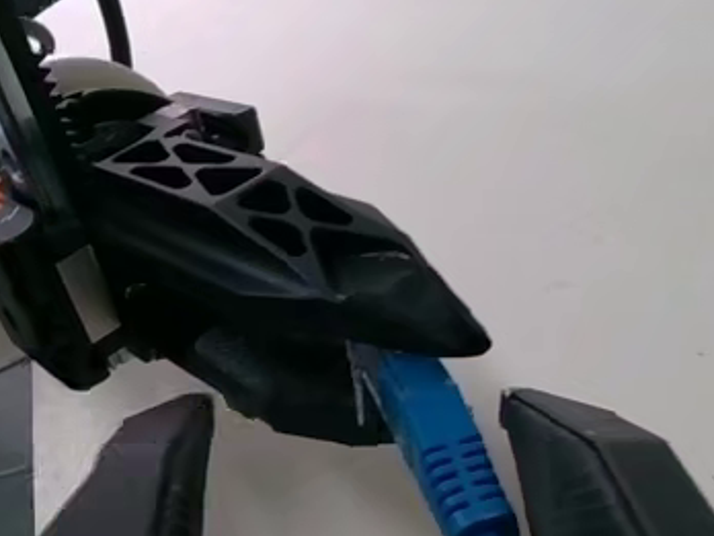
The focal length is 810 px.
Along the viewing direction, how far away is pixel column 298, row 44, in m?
0.40 m
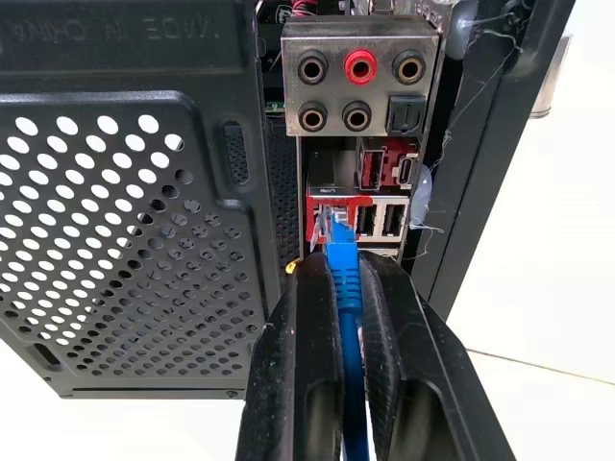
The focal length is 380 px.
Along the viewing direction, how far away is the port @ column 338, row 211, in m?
0.12 m
